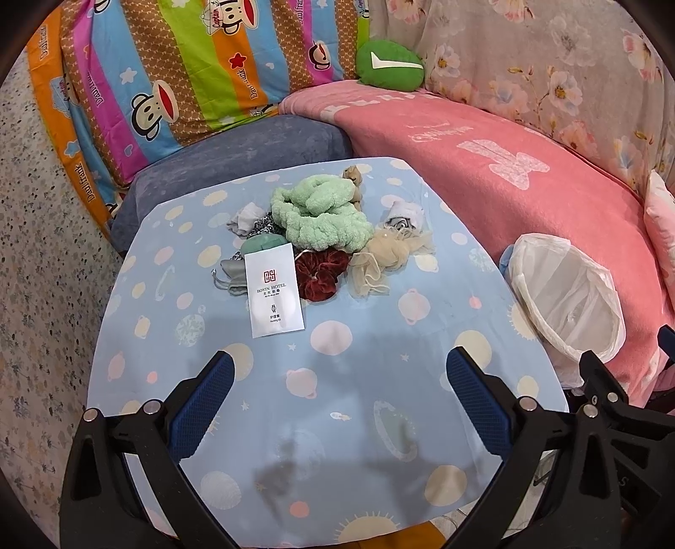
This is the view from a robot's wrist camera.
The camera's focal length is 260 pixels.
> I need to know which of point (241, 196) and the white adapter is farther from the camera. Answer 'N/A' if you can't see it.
N/A
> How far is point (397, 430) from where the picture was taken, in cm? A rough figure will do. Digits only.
22
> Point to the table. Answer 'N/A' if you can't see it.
(359, 422)
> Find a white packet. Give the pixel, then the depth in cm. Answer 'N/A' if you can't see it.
(274, 291), 32 cm
